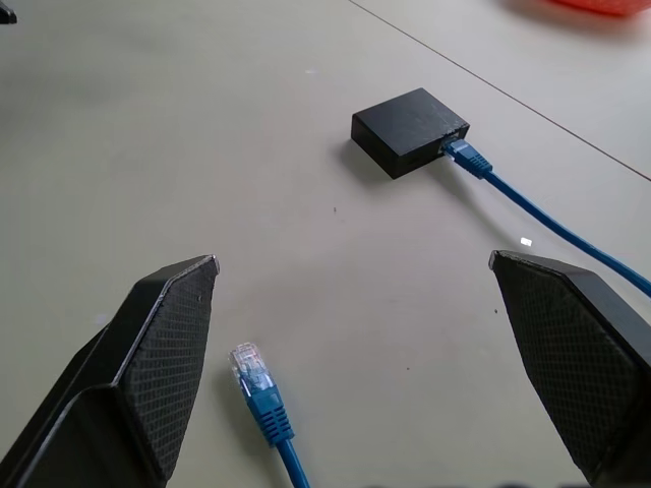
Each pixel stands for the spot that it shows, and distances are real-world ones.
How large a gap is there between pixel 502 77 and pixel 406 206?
166 millimetres

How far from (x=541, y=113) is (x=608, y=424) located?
0.279 metres

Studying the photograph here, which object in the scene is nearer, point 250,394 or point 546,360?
point 546,360

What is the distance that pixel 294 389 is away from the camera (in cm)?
16.6

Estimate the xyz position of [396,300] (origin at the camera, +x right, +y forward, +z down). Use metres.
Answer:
(0.036, 0.189, 0.027)

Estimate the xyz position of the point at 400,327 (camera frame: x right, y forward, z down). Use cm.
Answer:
(3.6, 18.0, 3.8)

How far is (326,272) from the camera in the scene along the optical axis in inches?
7.87

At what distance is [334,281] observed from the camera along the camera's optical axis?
0.647 feet

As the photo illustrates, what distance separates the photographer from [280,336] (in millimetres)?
179

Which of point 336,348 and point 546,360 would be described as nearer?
point 546,360

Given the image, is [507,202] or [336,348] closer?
[336,348]

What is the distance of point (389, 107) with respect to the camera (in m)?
0.255

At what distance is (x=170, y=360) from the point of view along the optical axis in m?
0.070

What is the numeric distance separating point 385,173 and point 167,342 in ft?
0.645

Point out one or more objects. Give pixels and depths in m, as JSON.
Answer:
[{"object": "free plug", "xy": [251, 371], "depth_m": 0.159}]

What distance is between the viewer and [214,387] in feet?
0.542

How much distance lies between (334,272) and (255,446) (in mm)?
85

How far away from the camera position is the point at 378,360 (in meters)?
0.172
